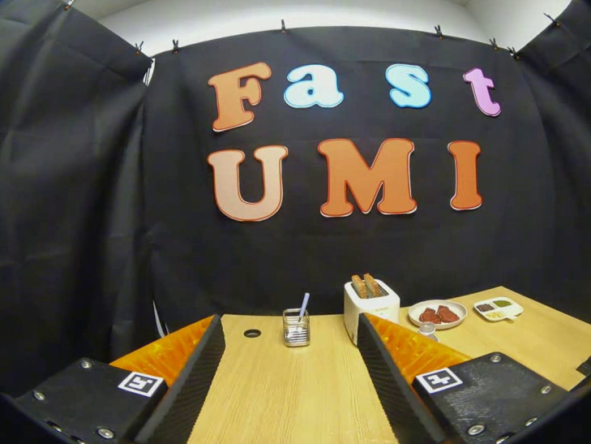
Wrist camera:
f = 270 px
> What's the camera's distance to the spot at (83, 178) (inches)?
24.4
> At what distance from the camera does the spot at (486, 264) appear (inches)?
34.1
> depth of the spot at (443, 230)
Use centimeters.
87.3
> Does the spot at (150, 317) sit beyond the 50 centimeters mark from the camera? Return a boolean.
True
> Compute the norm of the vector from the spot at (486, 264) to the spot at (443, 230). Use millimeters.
283
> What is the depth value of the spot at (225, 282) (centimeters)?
93.9
